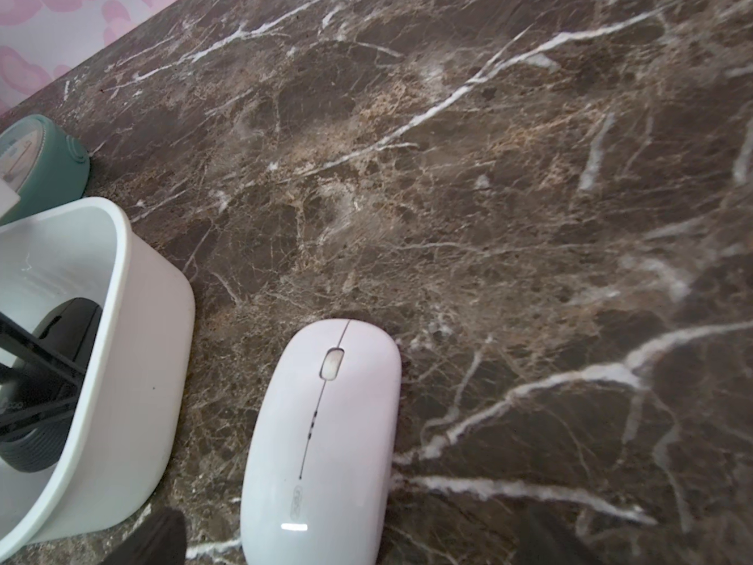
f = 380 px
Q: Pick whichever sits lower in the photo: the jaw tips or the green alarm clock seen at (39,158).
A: The jaw tips.
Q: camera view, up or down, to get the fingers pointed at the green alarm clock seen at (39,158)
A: Up.
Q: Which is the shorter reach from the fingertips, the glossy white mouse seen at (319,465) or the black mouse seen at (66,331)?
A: The glossy white mouse.
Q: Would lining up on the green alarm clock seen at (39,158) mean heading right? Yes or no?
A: No.
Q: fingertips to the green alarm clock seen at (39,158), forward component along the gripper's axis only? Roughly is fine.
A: 28 cm.
